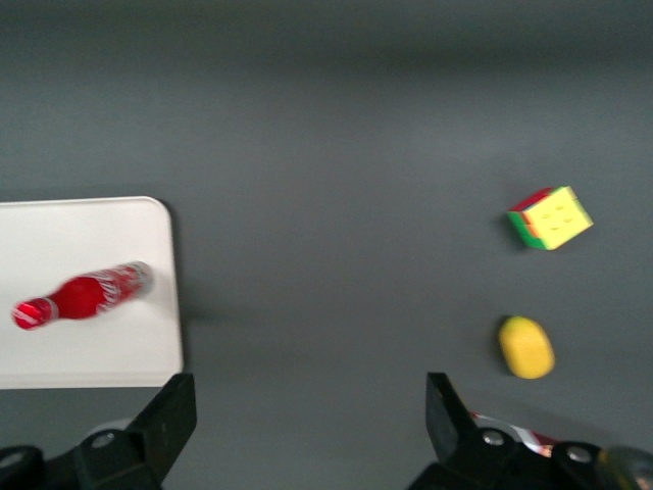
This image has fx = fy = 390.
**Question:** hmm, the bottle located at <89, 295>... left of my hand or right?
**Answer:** left

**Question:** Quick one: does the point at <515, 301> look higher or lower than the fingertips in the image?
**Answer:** higher

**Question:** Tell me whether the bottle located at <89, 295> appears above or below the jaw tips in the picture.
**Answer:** above

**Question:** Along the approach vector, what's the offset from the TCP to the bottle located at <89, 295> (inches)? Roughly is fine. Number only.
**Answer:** 11

